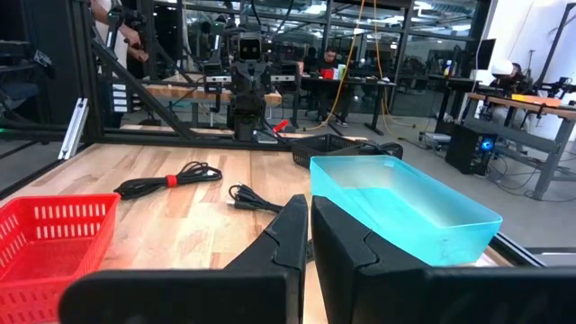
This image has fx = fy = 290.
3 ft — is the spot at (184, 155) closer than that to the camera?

yes

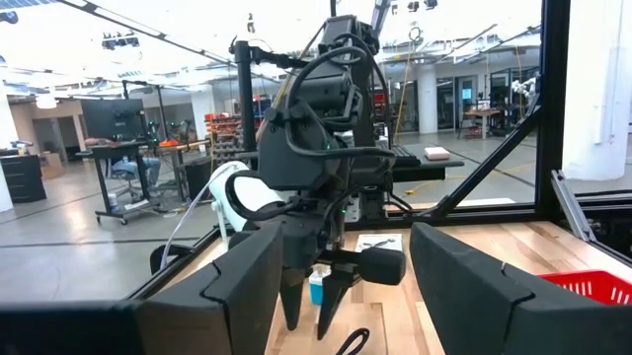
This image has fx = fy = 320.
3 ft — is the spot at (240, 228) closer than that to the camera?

yes

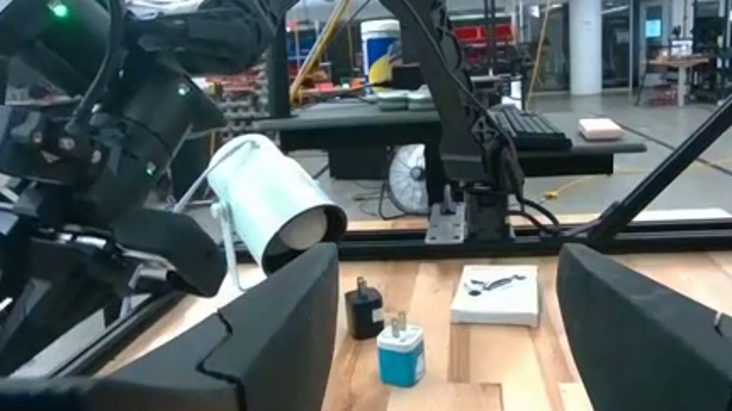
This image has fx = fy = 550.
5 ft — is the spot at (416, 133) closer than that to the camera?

yes

